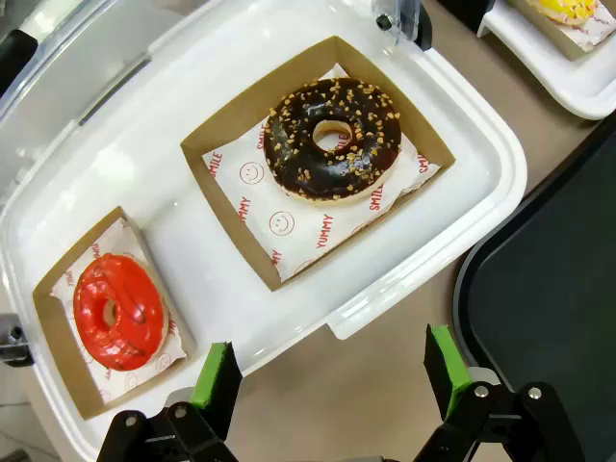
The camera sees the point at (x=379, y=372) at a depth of 0.23m.
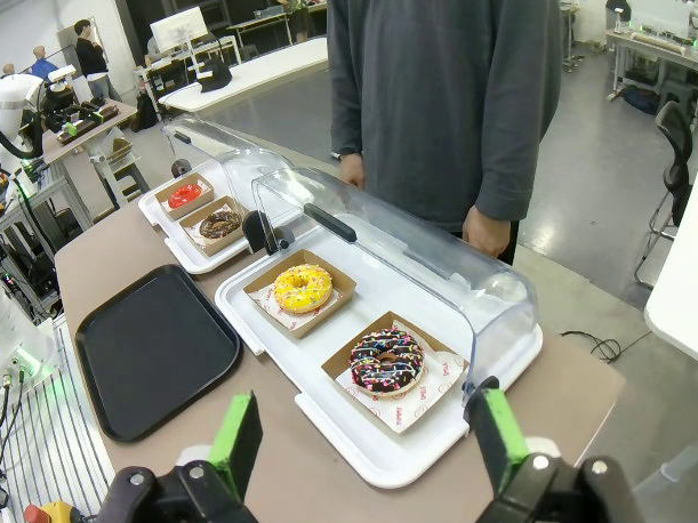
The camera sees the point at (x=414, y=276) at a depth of 0.39m.
